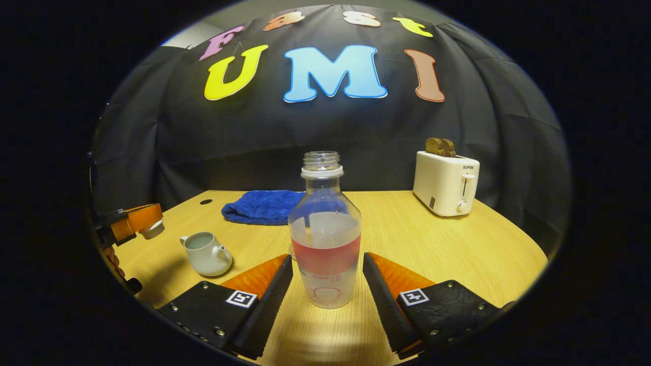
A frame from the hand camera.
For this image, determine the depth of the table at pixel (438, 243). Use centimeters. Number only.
23.7

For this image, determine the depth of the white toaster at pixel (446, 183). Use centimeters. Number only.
29.5

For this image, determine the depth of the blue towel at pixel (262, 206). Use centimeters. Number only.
40.1

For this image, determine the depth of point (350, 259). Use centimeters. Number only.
11.2

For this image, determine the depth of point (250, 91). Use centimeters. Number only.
48.3

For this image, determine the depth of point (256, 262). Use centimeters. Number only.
23.1

